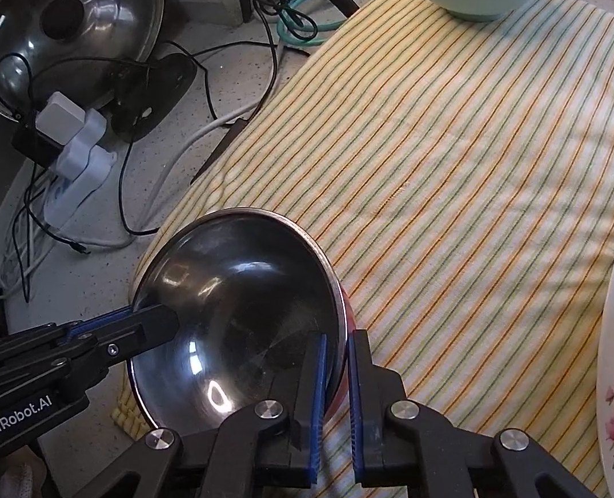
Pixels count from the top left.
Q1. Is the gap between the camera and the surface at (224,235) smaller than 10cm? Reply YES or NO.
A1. NO

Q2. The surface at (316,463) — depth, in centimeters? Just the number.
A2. 7

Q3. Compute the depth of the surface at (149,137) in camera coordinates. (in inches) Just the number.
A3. 14

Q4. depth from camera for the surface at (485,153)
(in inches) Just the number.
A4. 7

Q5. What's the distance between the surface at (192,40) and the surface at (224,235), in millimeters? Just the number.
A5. 408

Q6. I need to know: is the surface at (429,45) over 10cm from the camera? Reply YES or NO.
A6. YES

